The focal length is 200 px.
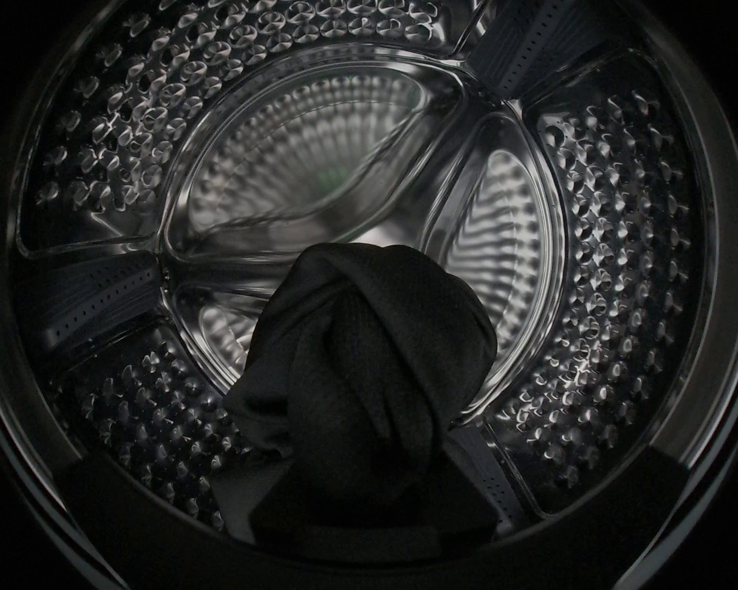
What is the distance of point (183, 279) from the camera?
178mm

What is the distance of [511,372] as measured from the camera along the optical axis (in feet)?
0.75

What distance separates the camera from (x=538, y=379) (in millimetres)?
194

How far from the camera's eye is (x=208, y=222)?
0.17m

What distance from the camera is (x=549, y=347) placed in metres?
0.19

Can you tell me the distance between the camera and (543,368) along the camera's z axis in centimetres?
19.2

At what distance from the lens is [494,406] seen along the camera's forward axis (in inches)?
9.00

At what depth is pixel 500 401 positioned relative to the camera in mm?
225
